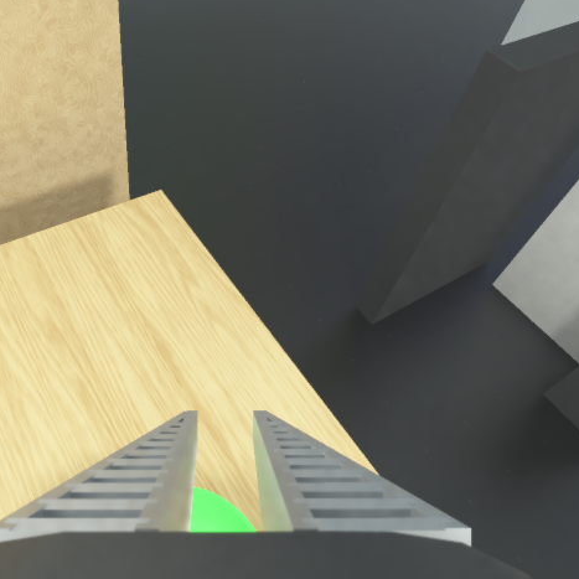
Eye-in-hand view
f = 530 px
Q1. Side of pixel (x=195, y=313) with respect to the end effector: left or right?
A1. Left, I think.

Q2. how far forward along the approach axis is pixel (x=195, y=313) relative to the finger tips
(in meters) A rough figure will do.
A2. Pixel (x=195, y=313) is 0.40 m ahead.

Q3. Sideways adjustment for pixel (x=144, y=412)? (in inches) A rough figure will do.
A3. Roughly 3 in to the left for pixel (x=144, y=412).

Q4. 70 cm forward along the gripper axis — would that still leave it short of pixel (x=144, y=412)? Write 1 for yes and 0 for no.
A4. 0

